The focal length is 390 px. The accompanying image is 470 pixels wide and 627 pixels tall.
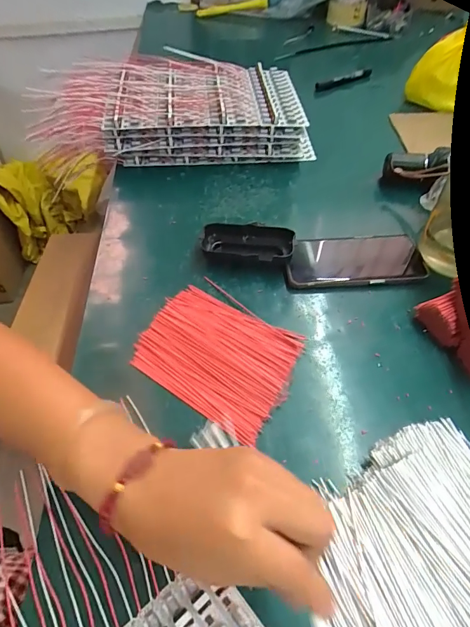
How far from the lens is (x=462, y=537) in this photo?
272mm

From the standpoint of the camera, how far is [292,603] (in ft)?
0.664

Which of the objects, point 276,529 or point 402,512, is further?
point 402,512

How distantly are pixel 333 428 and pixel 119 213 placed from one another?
15.60 inches

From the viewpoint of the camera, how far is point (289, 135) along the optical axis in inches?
22.42

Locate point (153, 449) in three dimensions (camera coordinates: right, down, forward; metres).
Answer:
(-0.051, 0.085, 0.244)

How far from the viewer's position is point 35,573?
271 millimetres

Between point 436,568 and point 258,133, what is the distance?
53.2 cm

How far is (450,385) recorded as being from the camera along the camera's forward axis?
0.374 m

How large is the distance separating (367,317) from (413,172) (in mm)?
236

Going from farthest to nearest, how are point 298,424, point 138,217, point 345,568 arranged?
point 138,217 → point 298,424 → point 345,568

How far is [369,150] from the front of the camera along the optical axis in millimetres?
705

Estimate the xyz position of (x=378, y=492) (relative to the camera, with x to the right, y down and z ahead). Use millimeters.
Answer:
(106, 133, 292)

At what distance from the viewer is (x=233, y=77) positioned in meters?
0.616

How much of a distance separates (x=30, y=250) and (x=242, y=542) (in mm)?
1358

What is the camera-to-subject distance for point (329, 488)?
1.024 ft

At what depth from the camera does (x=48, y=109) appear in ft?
1.958

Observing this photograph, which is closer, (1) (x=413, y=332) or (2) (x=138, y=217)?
(1) (x=413, y=332)

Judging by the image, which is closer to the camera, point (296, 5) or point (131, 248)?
point (131, 248)

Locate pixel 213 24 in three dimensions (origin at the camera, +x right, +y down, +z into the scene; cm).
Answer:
(-4.6, -62.3, 84.8)

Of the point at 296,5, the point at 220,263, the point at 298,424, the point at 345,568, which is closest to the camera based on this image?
the point at 345,568

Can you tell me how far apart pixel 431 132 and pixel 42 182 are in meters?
1.144

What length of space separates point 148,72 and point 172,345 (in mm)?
461
